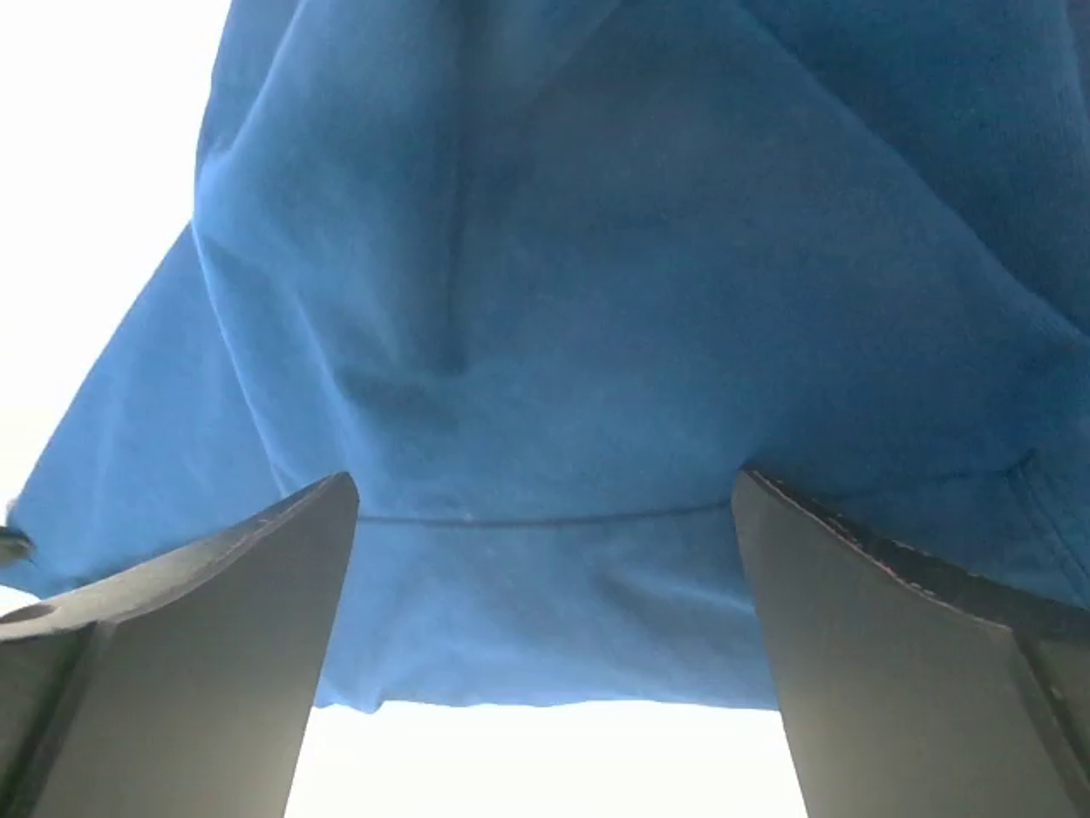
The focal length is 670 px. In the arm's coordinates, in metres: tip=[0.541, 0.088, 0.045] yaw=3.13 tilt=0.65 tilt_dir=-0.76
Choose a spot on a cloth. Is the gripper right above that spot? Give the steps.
Cloth: at (539, 264)
Going straight down, the gripper lands at: (583, 449)
Offset right in the image ≈ -0.012 m
Offset up in the image ≈ 0.044 m
Image right, in the arm's axes = (cos(yaw), sin(yaw)) = (cos(3.13), sin(3.13)) = (-1.000, 0.012)
Image up, in the arm's axes = (-sin(yaw), cos(yaw)) = (-0.012, -1.000)
Move = offset right × image right + offset up × image up = -0.012 × (-1.000, 0.012) + 0.044 × (-0.012, -1.000) = (0.011, -0.044) m
New position = tip + move = (0.541, 0.088) + (0.011, -0.044) = (0.552, 0.044) m
Distance to move = √(0.011² + (-0.044)²) = 0.045 m
Lined up (within 0.02 m)? 0.045 ≥ 0.02, so no
